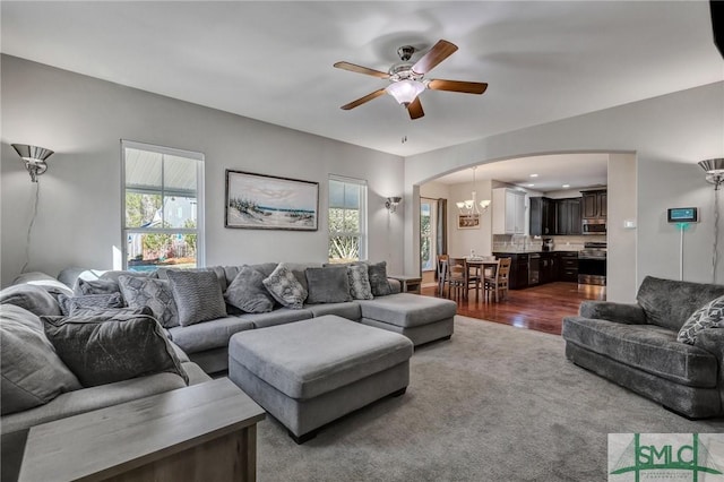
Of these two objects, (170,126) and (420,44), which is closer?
(420,44)

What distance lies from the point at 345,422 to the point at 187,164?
10.9ft

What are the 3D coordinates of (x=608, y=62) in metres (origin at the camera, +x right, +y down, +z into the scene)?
(2.17, -1.57, 2.86)

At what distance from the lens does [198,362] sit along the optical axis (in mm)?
2770

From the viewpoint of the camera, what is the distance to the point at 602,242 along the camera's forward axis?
8719 mm

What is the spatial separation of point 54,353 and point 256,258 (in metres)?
3.04

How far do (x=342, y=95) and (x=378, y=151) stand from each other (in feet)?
7.57

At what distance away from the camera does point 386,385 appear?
2.38 meters

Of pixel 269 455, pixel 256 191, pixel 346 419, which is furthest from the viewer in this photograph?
pixel 256 191

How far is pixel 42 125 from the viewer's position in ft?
9.63

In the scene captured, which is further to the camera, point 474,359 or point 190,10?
point 474,359

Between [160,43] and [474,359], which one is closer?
[160,43]

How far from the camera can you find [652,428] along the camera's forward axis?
6.89ft

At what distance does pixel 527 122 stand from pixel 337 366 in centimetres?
403

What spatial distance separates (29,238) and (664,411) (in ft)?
17.3

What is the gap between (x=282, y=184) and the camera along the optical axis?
4.54m

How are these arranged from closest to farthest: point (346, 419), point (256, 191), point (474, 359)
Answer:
point (346, 419) < point (474, 359) < point (256, 191)

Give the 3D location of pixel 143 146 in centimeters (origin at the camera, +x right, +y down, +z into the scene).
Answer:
(-234, -101, 347)

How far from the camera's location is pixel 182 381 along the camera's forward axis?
1.38 meters

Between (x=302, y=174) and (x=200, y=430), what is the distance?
4111mm

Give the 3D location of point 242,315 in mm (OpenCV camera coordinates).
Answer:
(-1217, 756, 3312)

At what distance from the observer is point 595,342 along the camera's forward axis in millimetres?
2818

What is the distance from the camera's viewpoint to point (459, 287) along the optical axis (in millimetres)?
6926
